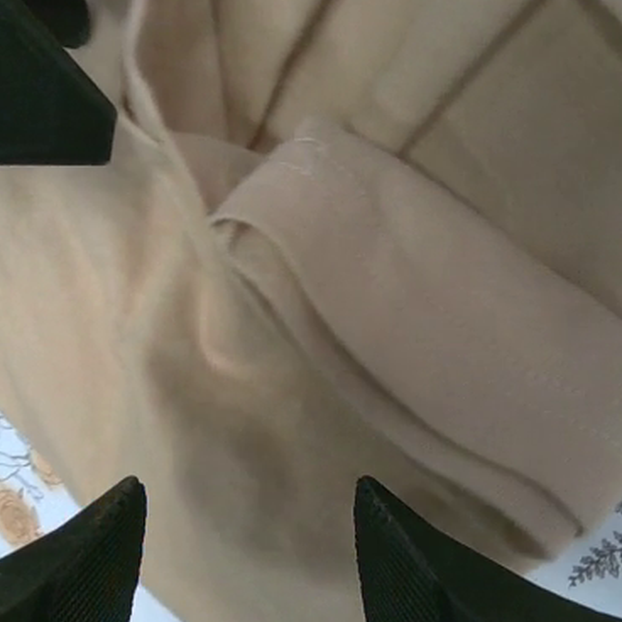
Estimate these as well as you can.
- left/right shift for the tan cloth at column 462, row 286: 0.042 m right
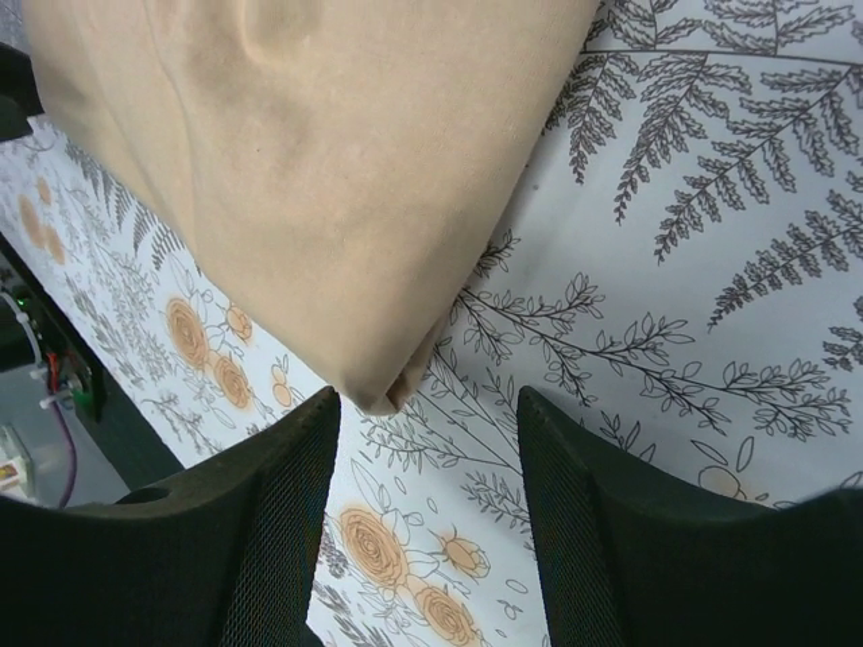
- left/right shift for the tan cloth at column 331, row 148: 0.023 m left
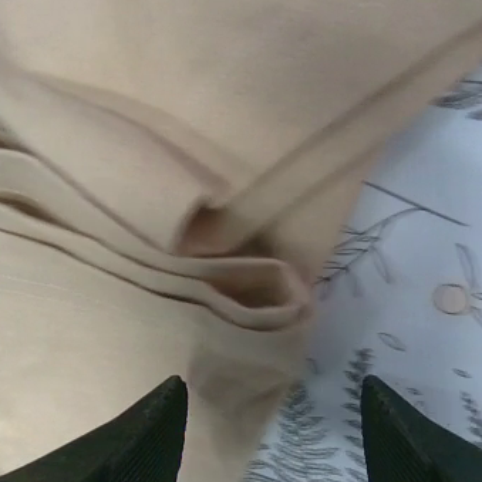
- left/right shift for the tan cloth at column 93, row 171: 0.042 m left
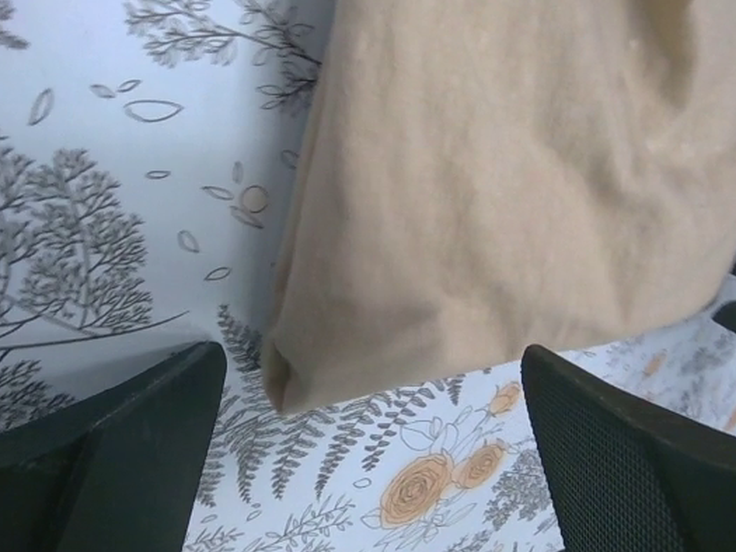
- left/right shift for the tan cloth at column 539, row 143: 0.049 m right
